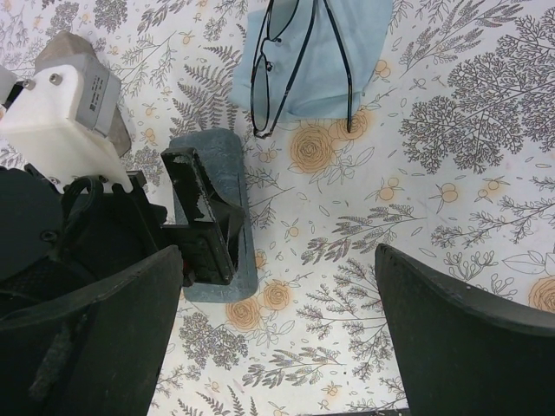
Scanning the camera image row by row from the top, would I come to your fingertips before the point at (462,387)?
Yes.
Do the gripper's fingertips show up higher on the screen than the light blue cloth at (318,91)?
No.
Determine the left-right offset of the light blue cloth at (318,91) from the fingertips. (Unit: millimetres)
Right: 36 millimetres.
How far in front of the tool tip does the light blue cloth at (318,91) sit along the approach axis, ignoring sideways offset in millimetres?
194 millimetres.
